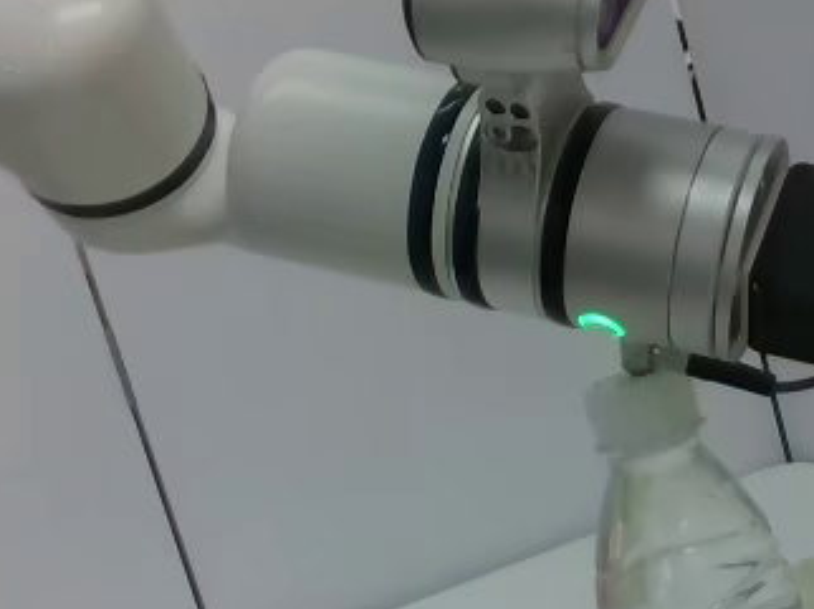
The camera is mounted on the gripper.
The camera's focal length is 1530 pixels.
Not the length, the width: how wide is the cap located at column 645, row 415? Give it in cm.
2.2 cm

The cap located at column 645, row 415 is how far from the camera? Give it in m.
0.423 m

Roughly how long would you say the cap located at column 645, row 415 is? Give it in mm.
31 mm

